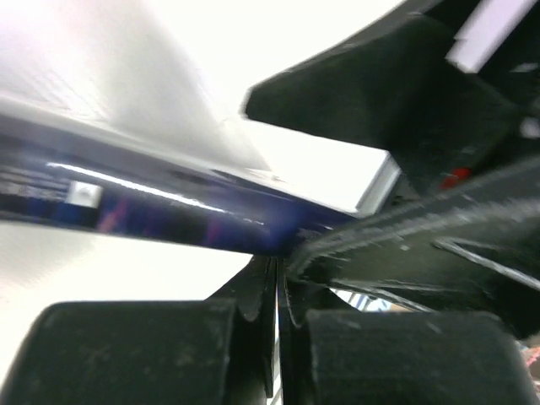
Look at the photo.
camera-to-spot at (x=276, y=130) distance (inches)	11.2
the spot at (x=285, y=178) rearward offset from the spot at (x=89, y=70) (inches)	4.3
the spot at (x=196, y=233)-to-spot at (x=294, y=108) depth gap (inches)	1.5
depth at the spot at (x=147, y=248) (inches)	8.5
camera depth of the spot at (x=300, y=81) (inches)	5.0
